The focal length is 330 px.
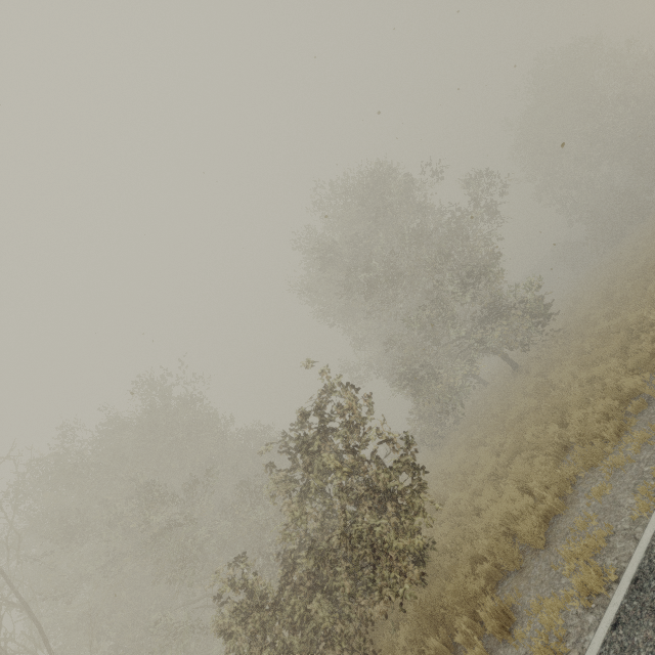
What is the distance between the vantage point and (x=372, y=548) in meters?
6.75

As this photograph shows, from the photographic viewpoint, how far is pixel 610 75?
3052 cm

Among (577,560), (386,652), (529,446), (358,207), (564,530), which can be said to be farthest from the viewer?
(358,207)

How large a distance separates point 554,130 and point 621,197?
10.6 metres

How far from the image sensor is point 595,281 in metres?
25.2

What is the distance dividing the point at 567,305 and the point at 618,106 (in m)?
18.6

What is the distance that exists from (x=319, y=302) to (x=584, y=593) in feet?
78.3

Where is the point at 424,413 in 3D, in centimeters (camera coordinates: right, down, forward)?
(704, 629, 2383)

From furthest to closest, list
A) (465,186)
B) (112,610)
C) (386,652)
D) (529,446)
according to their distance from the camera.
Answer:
(465,186) → (112,610) → (529,446) → (386,652)

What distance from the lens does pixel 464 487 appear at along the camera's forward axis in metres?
11.9

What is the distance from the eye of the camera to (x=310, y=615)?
7418 mm

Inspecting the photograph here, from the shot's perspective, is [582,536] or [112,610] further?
[112,610]

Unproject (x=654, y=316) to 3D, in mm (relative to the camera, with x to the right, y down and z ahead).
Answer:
(9431, -310, 9445)

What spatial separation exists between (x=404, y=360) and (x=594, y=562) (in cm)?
1655

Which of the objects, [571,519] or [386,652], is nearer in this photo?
[571,519]

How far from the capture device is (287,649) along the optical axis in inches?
293

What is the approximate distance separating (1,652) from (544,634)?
14.2 meters

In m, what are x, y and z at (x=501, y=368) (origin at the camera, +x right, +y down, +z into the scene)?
(14.67, 3.48, 27.53)

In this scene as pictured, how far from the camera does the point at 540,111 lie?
105 feet

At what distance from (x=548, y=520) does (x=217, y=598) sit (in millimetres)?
8304

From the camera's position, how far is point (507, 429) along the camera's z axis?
12.8 meters

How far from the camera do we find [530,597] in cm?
533

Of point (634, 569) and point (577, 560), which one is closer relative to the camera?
point (634, 569)
